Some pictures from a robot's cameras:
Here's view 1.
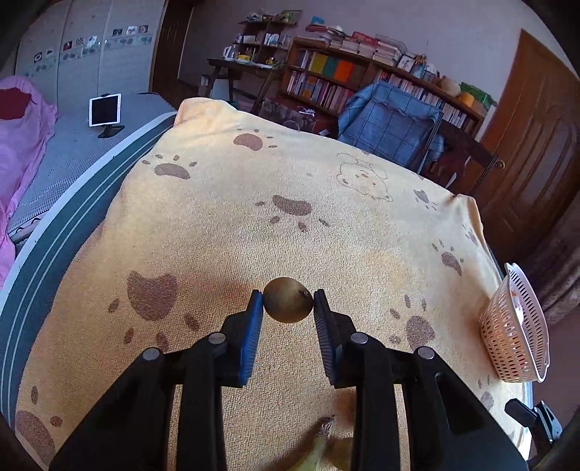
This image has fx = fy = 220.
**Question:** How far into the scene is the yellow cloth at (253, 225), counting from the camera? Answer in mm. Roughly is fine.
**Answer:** It's about 194 millimeters away.

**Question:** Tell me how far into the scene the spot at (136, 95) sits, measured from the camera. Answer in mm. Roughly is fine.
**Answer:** Roughly 1387 millimeters.

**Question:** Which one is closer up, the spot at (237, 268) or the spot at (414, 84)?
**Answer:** The spot at (237, 268), it seems.

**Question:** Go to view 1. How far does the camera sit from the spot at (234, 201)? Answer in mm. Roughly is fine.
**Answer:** Estimated at 210 millimeters.

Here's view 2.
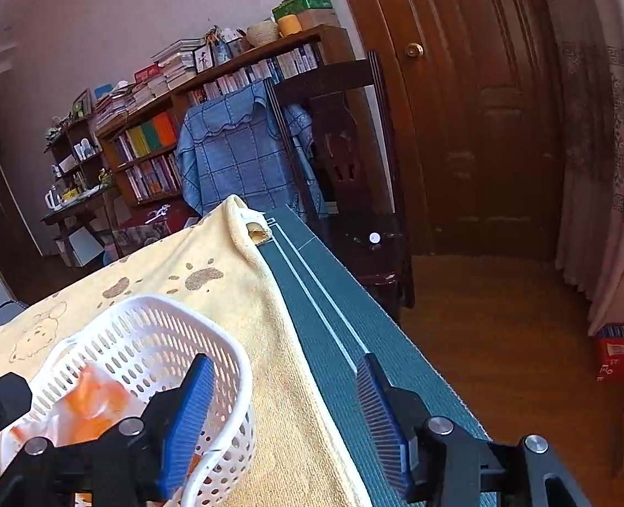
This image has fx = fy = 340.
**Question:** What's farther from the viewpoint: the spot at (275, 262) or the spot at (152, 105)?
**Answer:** The spot at (152, 105), I'd say.

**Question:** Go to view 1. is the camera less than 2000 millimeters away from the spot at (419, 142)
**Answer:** Yes

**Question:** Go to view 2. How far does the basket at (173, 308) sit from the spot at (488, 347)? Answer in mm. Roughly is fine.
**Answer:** About 1077 millimeters, straight-line.

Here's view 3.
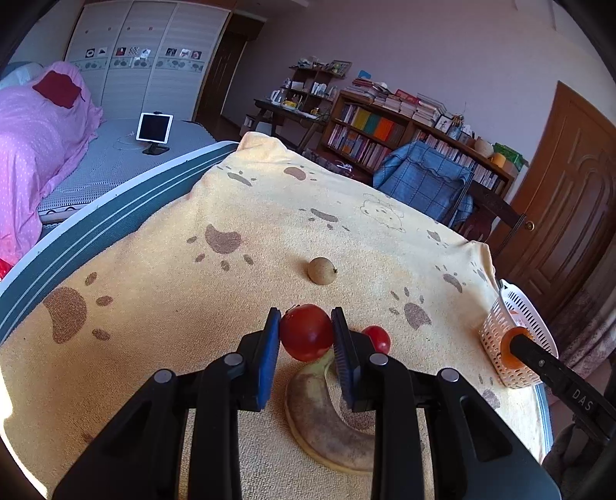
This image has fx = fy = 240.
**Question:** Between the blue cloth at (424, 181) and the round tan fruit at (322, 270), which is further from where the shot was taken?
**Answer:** The blue cloth is further.

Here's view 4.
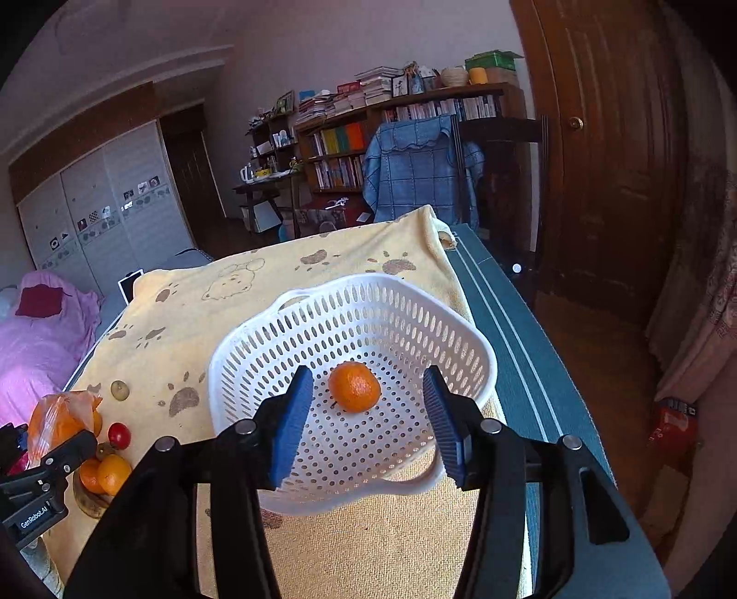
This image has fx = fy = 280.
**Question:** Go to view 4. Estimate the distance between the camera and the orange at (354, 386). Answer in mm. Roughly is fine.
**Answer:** Roughly 203 millimeters.

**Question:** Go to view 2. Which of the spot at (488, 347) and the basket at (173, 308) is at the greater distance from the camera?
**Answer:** The spot at (488, 347) lies farther out.

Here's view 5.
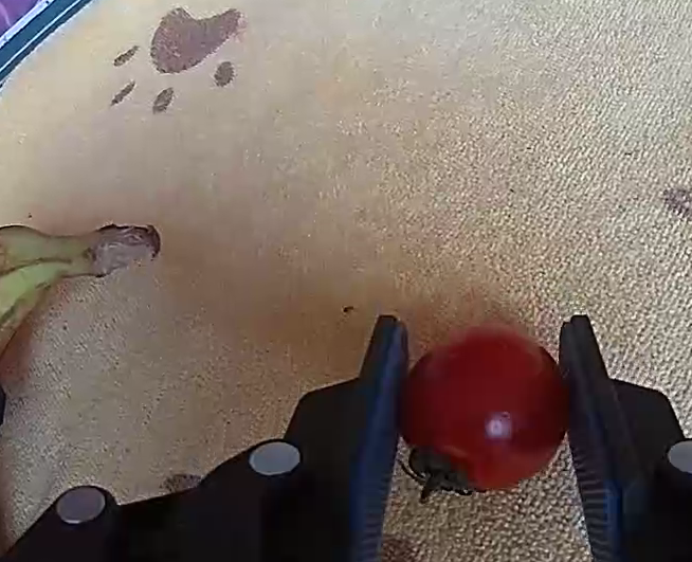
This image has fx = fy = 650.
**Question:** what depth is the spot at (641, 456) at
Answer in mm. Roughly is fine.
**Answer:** It's roughly 80 millimeters from the lens.

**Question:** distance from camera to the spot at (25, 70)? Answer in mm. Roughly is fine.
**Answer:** That's 252 millimeters.

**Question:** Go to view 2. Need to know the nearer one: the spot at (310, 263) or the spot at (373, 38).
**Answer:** The spot at (310, 263), by the look of it.

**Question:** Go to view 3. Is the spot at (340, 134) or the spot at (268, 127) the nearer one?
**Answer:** The spot at (340, 134) sits closer.

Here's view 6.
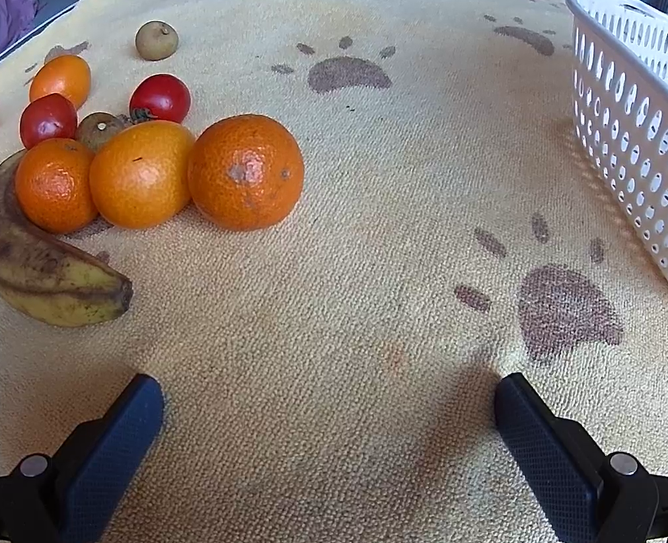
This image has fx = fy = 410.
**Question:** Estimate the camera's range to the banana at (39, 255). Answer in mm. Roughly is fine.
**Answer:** Depth: 107 millimeters.

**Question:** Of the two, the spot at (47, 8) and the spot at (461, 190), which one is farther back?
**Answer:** Probably the spot at (47, 8).

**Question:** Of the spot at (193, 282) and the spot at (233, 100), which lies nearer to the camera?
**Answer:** The nearer one is the spot at (193, 282).

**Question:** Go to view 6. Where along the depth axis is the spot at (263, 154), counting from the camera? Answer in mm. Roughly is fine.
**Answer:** Estimated at 118 millimeters.

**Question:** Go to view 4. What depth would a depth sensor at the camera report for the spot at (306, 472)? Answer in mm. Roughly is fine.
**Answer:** About 171 millimeters from the camera.

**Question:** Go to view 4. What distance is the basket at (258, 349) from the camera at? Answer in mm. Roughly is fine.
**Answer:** Its depth is about 219 millimeters.

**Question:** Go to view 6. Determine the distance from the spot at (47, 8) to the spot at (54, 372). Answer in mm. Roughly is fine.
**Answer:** Around 2463 millimeters, point to point.

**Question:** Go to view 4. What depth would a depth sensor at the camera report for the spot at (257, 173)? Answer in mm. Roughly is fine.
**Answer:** Roughly 2181 millimeters.

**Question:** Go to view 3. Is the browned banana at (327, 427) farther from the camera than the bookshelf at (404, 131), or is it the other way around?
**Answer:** The bookshelf, by depth.

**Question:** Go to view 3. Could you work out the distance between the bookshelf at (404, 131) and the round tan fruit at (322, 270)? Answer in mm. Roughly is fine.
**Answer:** 1676 millimeters

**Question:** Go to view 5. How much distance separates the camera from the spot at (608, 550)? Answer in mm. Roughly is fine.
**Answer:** I'd say 75 millimeters.

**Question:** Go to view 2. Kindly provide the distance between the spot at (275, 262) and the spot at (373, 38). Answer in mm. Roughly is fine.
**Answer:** Approximately 1201 millimeters.

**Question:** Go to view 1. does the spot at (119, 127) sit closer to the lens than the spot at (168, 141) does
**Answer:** No

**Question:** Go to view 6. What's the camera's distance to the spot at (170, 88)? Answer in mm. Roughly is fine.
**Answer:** 159 millimeters from the camera.

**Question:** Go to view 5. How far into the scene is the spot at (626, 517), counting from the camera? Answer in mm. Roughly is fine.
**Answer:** The spot at (626, 517) sits about 73 millimeters away.

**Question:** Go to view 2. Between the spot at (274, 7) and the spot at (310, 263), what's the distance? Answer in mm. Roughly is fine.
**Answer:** Somewhere around 1321 millimeters.

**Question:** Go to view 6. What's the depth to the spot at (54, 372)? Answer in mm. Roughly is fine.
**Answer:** 108 millimeters.

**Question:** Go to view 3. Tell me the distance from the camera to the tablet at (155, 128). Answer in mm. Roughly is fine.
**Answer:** The camera is 979 millimeters from the tablet at (155, 128).

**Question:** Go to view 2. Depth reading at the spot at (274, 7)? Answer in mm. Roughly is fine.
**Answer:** It's 1144 millimeters away.

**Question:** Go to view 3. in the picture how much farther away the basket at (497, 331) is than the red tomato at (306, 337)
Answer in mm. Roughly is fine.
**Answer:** 109 millimeters farther.

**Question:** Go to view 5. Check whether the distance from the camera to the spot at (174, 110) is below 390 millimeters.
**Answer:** Yes

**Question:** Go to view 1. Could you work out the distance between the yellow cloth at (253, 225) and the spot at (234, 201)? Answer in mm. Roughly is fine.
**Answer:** I'd say 36 millimeters.

